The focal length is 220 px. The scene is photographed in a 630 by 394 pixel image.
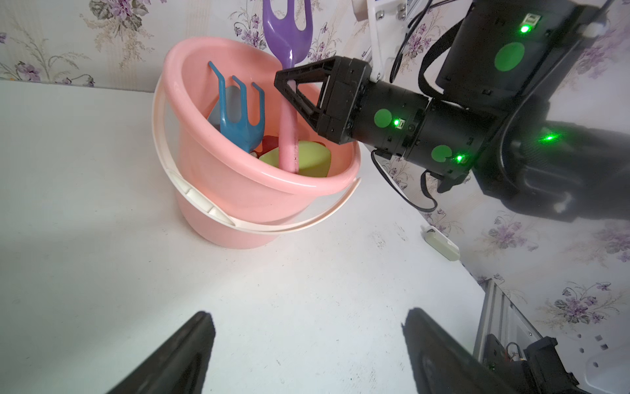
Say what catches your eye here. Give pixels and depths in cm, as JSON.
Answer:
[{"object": "green shovel", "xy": [311, 158], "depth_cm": 30.2}, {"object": "pink bucket", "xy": [273, 204], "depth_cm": 20.9}]

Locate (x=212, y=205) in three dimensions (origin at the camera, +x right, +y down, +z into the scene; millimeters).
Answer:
(-93, 9, 209)

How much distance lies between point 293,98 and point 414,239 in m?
0.50

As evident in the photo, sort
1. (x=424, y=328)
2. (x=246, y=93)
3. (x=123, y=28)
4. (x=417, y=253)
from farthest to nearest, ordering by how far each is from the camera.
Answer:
1. (x=417, y=253)
2. (x=123, y=28)
3. (x=246, y=93)
4. (x=424, y=328)

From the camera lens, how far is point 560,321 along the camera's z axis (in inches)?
23.64

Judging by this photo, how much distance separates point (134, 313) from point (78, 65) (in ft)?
1.22

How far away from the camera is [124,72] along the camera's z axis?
0.38 meters

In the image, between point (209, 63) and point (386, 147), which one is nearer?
point (386, 147)

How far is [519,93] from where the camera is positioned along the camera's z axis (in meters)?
0.14

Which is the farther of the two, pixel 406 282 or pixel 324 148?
pixel 406 282

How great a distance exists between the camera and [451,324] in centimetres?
46.3

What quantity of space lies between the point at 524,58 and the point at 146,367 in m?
0.23

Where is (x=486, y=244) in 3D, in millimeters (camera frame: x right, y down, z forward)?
(535, 142, 674)

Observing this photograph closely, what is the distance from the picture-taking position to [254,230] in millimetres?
219

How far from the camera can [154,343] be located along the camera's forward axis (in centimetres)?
21.9

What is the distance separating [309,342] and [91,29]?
20.64 inches

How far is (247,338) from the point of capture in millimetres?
261

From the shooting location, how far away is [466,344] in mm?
452
